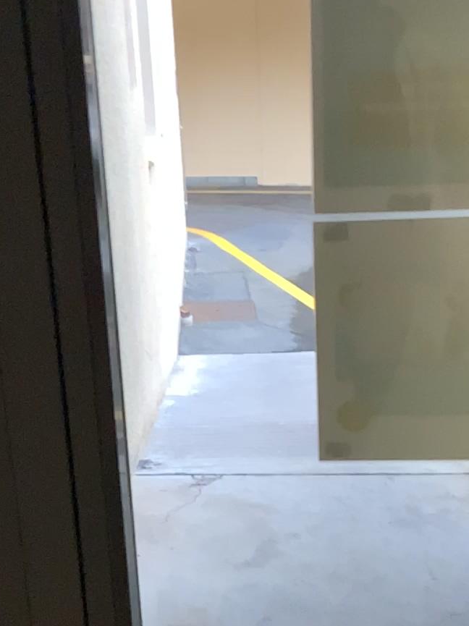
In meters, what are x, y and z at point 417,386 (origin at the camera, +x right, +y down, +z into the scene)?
(0.22, 0.09, 1.39)

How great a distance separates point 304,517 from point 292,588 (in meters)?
0.45

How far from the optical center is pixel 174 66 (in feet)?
12.0

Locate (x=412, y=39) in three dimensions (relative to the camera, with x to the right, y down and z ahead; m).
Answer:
(0.19, -0.30, 1.29)

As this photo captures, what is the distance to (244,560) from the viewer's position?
333 centimetres

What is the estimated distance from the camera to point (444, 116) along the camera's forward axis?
131 cm

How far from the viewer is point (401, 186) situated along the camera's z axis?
1331 millimetres

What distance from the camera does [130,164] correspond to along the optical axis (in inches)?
147

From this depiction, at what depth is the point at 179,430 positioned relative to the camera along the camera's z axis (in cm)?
385

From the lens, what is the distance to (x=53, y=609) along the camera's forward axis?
1.43 meters

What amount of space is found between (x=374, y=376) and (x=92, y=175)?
0.41 metres

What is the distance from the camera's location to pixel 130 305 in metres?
3.52

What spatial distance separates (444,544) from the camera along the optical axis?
3.36m

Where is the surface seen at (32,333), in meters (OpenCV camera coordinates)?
(-0.23, 0.02, 1.35)
